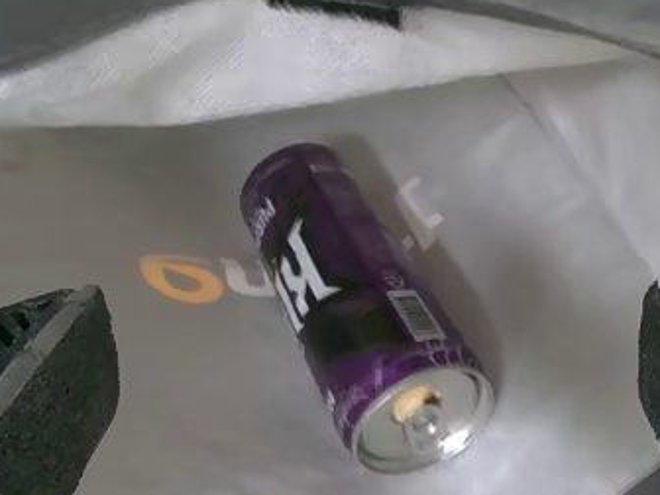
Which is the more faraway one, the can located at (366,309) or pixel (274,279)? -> pixel (274,279)
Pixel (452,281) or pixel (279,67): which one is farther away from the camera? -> pixel (452,281)
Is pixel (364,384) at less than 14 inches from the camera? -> yes
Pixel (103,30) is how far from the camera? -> approximately 6 inches
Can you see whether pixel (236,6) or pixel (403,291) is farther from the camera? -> pixel (403,291)
